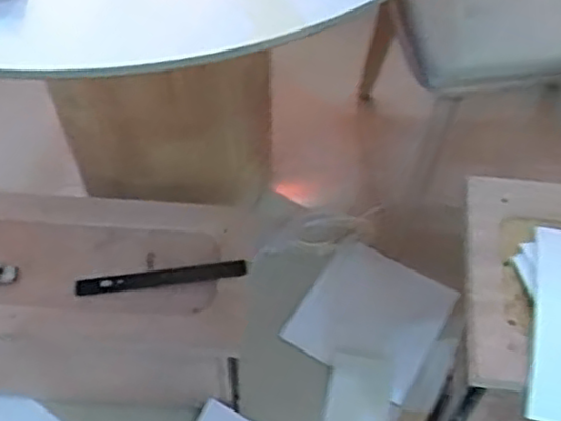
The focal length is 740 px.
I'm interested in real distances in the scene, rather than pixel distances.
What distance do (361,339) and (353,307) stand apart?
6.2cm

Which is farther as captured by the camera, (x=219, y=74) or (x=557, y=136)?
(x=557, y=136)

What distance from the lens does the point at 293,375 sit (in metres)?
1.248

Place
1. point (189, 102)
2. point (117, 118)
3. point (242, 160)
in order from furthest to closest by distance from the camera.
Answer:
point (242, 160) > point (117, 118) > point (189, 102)

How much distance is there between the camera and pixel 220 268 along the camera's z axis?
3.559 ft

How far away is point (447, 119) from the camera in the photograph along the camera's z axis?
1.584 meters

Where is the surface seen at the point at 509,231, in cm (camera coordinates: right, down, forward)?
(24.3, 2.2, 77.4)

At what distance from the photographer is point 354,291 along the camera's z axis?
1.337m

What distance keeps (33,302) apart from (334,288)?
0.525 metres

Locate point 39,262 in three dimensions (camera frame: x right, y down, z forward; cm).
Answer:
(-34.9, 7.5, 108.9)

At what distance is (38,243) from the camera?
1.107m

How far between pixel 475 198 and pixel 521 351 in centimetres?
17.5

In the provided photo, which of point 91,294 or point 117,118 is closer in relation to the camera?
point 91,294

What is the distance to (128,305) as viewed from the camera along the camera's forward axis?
3.475ft

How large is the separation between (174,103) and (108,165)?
0.249m

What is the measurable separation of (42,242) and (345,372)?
20.89 inches

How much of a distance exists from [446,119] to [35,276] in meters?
0.916

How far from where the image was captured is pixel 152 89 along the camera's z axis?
107.6cm

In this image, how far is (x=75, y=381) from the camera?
1200 mm

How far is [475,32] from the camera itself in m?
1.083

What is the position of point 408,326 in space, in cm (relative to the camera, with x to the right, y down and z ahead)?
(22.7, 20.5, 129.9)

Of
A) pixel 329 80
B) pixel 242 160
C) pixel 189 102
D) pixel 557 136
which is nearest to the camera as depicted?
pixel 189 102

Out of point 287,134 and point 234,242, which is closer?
point 234,242
